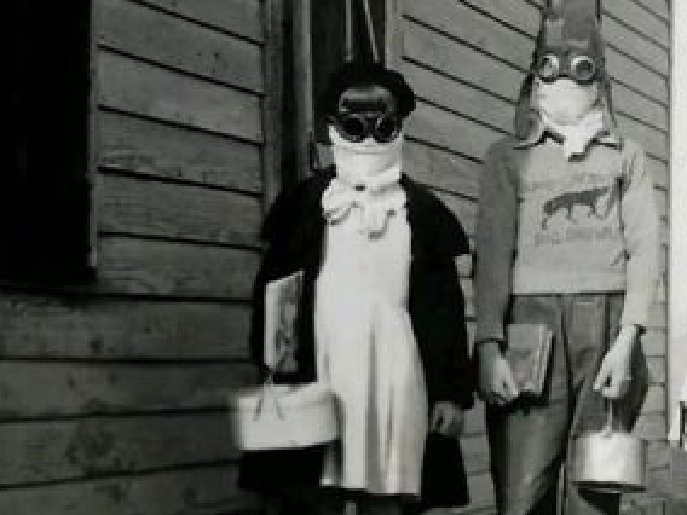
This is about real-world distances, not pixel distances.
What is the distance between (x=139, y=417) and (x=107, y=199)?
0.67 metres

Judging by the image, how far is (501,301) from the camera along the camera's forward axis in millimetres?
4322

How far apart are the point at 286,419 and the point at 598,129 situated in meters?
1.26

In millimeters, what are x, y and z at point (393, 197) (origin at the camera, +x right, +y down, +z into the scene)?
(142, -172, 4249)

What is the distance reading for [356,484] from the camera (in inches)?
160

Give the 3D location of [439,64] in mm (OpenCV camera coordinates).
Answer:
(436, -881, 6802)

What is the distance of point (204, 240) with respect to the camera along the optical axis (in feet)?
16.2

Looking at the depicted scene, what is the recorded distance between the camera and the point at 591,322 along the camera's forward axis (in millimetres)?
4277

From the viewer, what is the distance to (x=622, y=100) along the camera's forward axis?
9639mm

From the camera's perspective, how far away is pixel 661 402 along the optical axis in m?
10.4

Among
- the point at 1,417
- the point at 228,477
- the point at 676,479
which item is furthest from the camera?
the point at 676,479

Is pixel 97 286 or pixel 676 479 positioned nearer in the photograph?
pixel 97 286

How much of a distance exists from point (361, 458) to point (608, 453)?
69 cm

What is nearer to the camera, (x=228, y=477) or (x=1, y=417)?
(x=1, y=417)

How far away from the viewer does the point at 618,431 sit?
13.7 feet

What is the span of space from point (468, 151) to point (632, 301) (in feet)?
9.68

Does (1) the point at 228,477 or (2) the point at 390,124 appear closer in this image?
(2) the point at 390,124

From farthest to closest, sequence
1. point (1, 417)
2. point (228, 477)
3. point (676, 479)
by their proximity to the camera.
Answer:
point (676, 479) → point (228, 477) → point (1, 417)

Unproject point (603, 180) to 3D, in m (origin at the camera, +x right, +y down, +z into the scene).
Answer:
(0.76, -0.23, 4.31)

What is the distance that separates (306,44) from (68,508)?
200cm

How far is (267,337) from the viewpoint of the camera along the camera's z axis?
4.12 metres

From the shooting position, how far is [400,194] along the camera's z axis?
4.27 m

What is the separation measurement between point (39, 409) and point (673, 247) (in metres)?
8.93
